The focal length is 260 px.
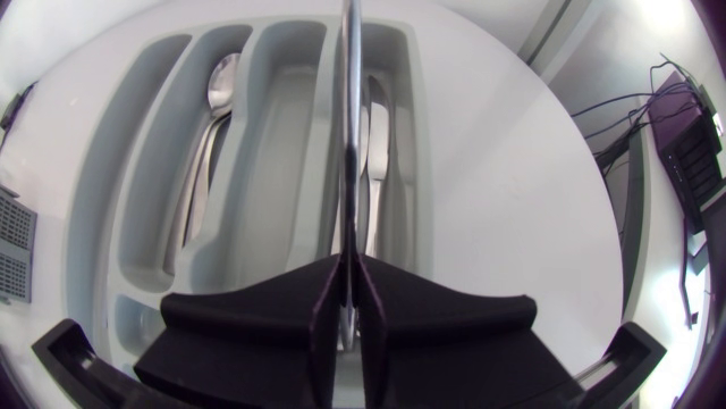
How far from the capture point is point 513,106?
0.24 m

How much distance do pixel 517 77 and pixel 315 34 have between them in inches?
10.00

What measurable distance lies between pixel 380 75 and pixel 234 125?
0.14 m

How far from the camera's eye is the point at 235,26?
7.12 inches

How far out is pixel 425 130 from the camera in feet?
0.49

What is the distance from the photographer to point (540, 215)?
0.19 m

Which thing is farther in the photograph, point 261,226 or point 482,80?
point 482,80

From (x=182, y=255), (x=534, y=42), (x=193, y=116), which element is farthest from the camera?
(x=534, y=42)

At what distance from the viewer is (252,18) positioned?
0.600 feet

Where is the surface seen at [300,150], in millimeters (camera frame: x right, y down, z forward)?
(-40, -31, 193)

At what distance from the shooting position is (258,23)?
18.0 centimetres

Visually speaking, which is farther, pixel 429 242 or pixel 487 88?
pixel 487 88

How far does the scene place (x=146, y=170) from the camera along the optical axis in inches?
5.61

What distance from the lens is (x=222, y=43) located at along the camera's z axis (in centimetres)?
19.2

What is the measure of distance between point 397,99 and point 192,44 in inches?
7.54

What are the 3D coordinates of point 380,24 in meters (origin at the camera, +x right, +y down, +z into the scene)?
(0.024, -0.141, 0.184)

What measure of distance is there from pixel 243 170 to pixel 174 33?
0.18 metres

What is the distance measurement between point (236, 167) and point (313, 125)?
6.3 centimetres

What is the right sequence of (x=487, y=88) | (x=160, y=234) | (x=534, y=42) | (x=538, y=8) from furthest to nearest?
1. (x=538, y=8)
2. (x=534, y=42)
3. (x=487, y=88)
4. (x=160, y=234)

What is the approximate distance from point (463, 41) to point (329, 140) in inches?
9.85

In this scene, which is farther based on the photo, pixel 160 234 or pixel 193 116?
pixel 193 116

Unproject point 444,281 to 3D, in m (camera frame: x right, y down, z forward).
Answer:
(0.065, 0.063, 0.167)

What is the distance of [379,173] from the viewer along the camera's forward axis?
186 millimetres
